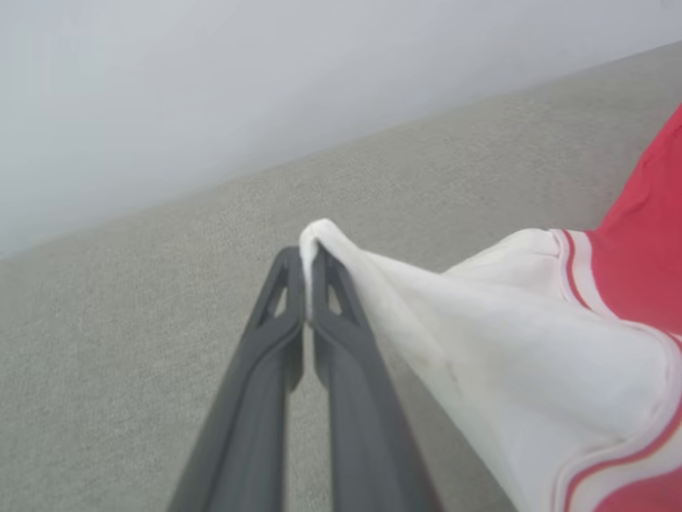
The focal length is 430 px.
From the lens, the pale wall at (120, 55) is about 466 mm away.
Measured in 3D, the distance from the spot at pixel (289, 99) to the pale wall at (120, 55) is 209 mm.
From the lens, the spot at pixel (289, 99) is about 567 mm away.
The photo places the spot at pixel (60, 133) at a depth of 499 mm.
